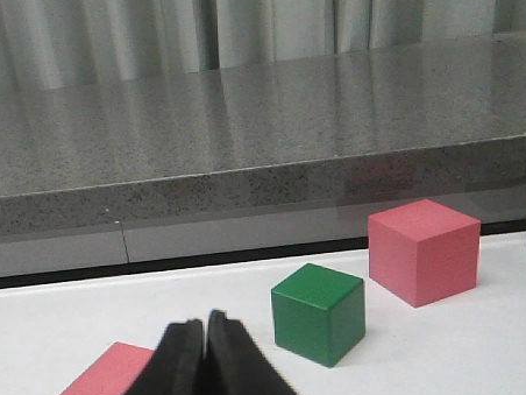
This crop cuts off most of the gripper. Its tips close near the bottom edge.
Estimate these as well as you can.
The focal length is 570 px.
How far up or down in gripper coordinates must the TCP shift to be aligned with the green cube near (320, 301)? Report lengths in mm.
111 mm down

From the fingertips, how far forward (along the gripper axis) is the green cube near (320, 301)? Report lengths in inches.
about 9.8 in

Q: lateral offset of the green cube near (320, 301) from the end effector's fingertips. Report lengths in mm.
84 mm to the right

